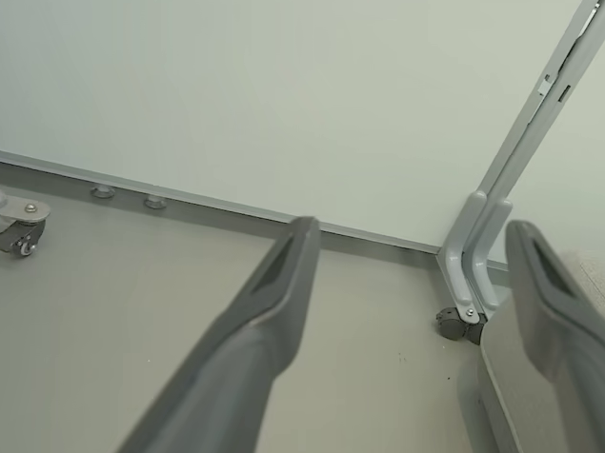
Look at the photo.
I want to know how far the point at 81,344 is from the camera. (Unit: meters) It's 0.692 m away.
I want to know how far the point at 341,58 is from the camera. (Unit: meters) It's 0.747 m away.
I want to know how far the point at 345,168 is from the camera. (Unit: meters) It's 0.866 m away.
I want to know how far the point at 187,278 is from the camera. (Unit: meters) It's 0.835 m away.
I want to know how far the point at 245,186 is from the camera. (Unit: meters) It's 0.883 m away.
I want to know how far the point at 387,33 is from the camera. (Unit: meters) It's 0.722 m away.
